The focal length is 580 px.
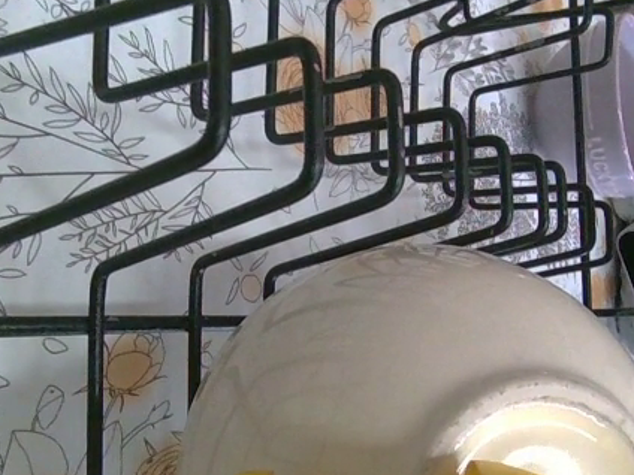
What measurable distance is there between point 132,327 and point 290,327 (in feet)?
0.244

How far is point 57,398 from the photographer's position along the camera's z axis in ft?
0.468

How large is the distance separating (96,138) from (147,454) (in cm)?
8.6

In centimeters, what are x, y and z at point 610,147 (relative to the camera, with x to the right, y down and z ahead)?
(17.4, -5.4, 33.7)

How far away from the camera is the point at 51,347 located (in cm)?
14.3

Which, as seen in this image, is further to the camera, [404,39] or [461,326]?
[404,39]

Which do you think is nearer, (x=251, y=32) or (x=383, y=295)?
(x=383, y=295)

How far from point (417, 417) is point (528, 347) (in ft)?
0.077

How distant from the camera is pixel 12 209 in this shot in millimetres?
140

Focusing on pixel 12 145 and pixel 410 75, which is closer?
pixel 12 145

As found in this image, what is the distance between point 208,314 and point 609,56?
10.92 inches

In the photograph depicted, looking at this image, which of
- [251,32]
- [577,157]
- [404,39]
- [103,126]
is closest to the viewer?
[103,126]

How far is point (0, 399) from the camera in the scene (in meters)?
0.133

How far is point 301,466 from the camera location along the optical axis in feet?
0.284

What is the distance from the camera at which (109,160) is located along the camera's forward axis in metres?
0.160

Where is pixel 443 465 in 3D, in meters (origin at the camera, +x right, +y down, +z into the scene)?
(0.019, 0.034, 0.083)

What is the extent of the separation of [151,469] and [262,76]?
13.1 centimetres

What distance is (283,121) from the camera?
0.211 metres

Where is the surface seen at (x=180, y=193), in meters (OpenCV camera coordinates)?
(-0.040, -0.013, 0.175)

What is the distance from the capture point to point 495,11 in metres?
0.346

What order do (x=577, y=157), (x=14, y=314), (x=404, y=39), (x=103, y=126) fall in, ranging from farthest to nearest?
(x=577, y=157) > (x=404, y=39) > (x=103, y=126) > (x=14, y=314)

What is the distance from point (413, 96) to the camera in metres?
0.277

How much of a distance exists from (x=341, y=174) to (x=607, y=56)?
0.642 ft
